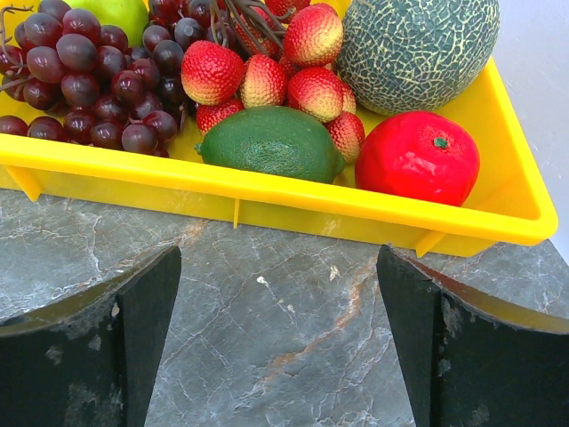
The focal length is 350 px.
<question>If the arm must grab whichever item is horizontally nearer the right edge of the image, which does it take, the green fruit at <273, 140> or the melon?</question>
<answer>The melon.</answer>
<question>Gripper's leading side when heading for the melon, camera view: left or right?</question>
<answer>Right.</answer>
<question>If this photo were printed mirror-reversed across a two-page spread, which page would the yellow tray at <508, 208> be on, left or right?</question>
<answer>Left.</answer>
